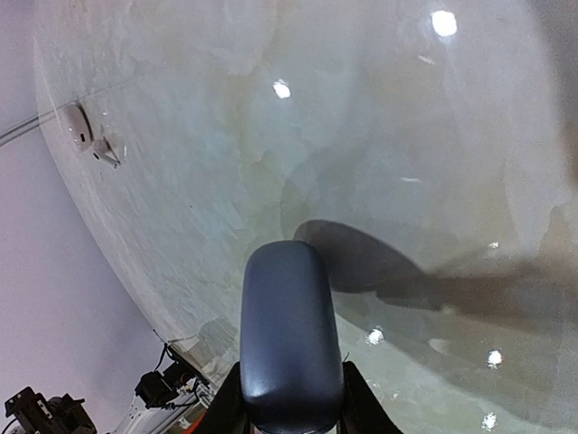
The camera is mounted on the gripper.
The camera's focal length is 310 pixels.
The distance between the lens and the grey oval charging case at (289, 336) is 71 millimetres.
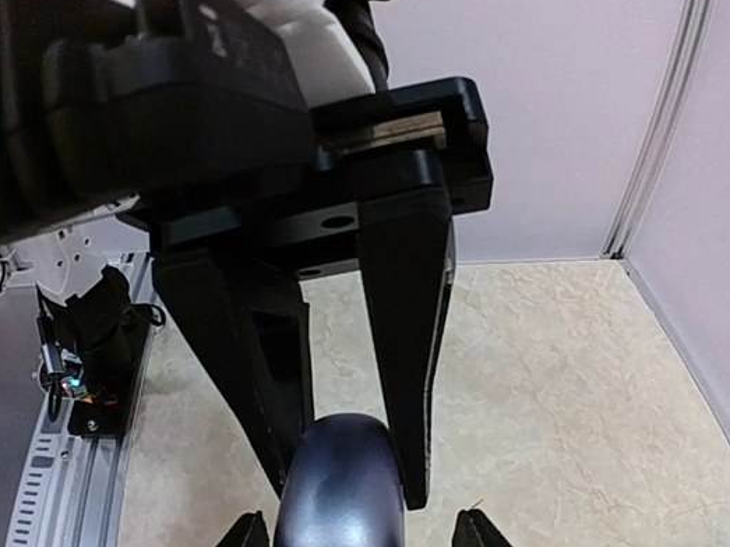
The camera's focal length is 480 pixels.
The distance between the lens and the case at (341, 529) is 79 millimetres.
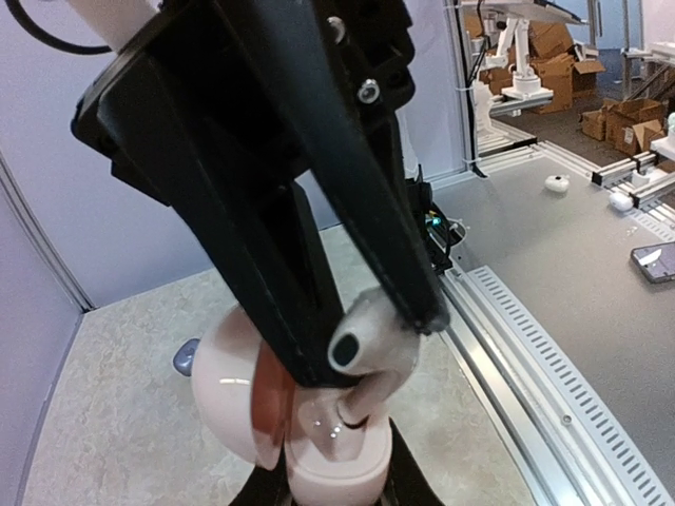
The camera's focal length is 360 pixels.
The distance between the lens and the white earbud at (382, 326) is 50 millimetres.
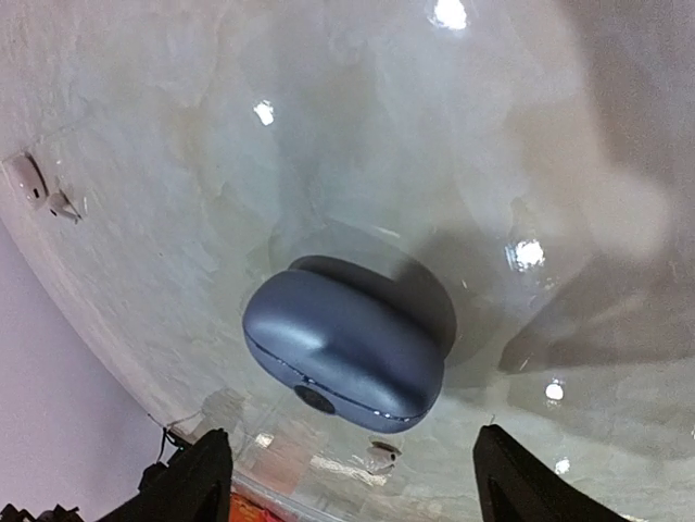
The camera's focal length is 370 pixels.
The distance between the lens and the oval case at (345, 346) is 90 millimetres.
